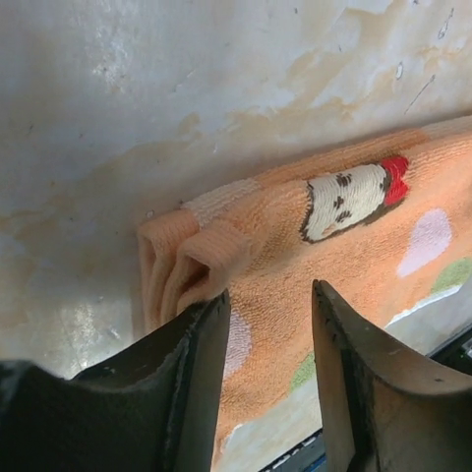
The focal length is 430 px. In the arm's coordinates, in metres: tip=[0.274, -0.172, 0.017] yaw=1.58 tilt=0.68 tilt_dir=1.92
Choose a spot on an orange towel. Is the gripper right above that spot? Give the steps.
Orange towel: at (368, 216)
Where the gripper would land: (261, 285)
Gap right in the image ≈ 0.048 m
Gap up in the image ≈ 0.013 m
Image right, in the arm's axes = (cos(yaw), sin(yaw)) = (cos(1.58), sin(1.58)) = (-0.009, 1.000)
Image up, in the arm's axes = (-sin(yaw), cos(yaw)) = (-1.000, -0.009)
Move = gap right × image right + gap up × image up = 0.048 × (-0.009, 1.000) + 0.013 × (-1.000, -0.009) = (-0.013, 0.048) m
Target = tip + move = (0.274, -0.172) + (-0.013, 0.048) = (0.261, -0.124) m
Distance to move = √((-0.013)² + 0.048²) = 0.050 m
Lined up (within 0.02 m)? 0.050 ≥ 0.02, so no
